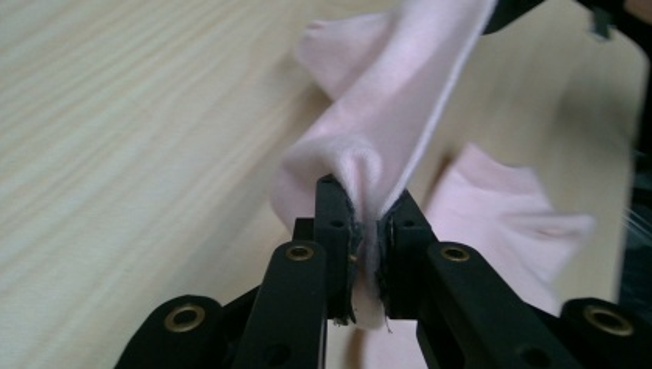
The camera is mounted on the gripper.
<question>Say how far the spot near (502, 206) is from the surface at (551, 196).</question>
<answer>4.6 centimetres</answer>
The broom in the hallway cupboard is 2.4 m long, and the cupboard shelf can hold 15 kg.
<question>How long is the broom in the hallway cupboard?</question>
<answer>The broom in the hallway cupboard is 2.4 m long.</answer>
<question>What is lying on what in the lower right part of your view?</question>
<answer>A piece of pale pink fabric is lying on a light wood-grain surface.</answer>
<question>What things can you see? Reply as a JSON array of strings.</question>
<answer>["black gripper fingers", "pale pink fabric held in the gripper", "pale pink fabric on the surface", "light wood-grain surface"]</answer>
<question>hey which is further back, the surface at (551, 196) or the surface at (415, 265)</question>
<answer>the surface at (551, 196)</answer>
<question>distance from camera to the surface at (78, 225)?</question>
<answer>14.1 centimetres</answer>
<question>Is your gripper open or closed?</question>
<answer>Closed, pinching pink fabric</answer>
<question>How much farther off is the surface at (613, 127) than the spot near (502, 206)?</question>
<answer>6.8 centimetres</answer>
